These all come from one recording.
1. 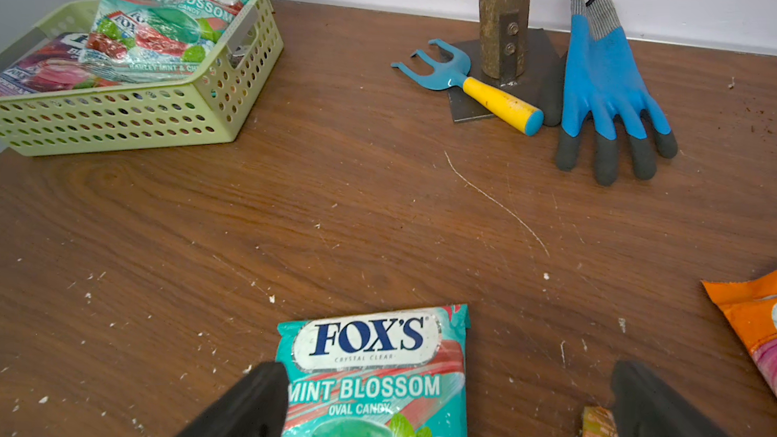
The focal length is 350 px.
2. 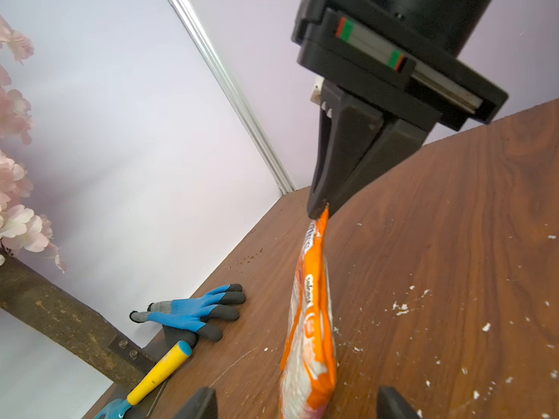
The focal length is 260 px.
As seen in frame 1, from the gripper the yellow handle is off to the right.
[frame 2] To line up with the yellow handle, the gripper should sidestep left.
